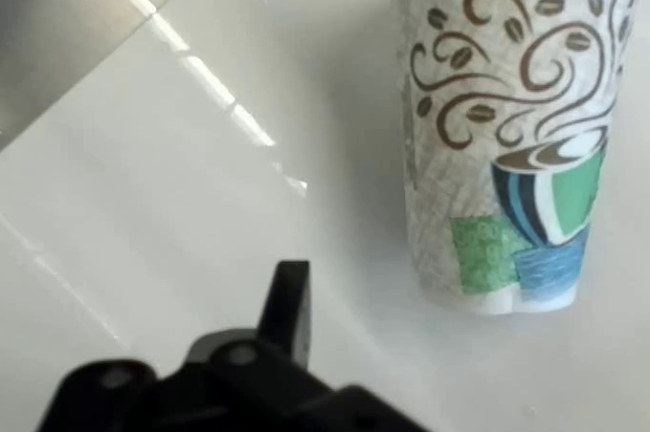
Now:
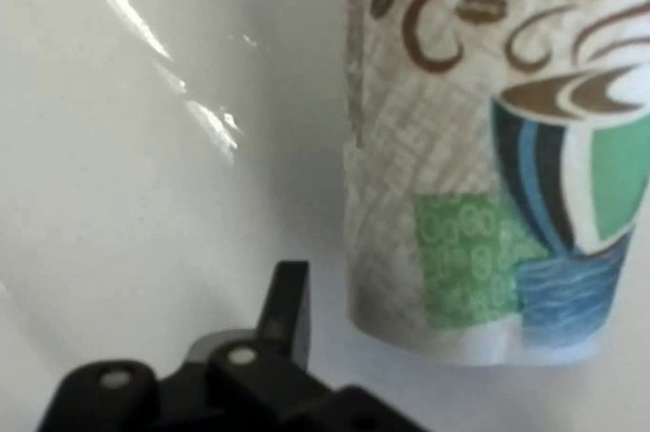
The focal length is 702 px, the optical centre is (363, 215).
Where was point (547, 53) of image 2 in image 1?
[520, 135]
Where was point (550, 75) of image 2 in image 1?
[523, 147]
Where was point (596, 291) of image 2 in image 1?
[566, 265]
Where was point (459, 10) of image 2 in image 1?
[468, 115]
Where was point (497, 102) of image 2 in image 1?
[494, 164]
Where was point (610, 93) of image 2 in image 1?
[560, 153]
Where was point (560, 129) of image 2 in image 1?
[532, 176]
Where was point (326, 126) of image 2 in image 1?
[386, 164]
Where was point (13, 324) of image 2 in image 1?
[191, 310]
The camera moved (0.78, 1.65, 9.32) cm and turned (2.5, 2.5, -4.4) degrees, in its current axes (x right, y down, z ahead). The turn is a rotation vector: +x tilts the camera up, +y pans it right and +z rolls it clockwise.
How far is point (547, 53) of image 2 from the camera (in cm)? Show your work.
In image 1: (520, 135)
Lens distortion: small
Corrected for the turn = (520, 135) rotated by (-2.5, -2.5, 4.4) degrees = (492, 177)
Parallax in y = 177 - 53 = 124 px
Pixels from centre = 177 - 215 = -38 px
Depth = (focal length · move down - pixels from centre · move ahead) / parallax = (702 · 1.65 - (-38) · 9.32) / 124 = (1158.3 - (-354.16)) / 124 = 1512.46 / 124 = 12.2 cm
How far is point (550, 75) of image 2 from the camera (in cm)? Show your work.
In image 1: (523, 147)
Lens distortion: small
Corrected for the turn = (523, 147) rotated by (-2.5, -2.5, 4.4) degrees = (494, 189)
Parallax in y = 189 - 75 = 114 px
Pixels from centre = 189 - 215 = -26 px
Depth = (focal length · move down - pixels from centre · move ahead) / parallax = (702 · 1.65 - (-26) · 9.32) / 114 = (1158.3 - (-242.32)) / 114 = 1400.62 / 114 = 12.3 cm
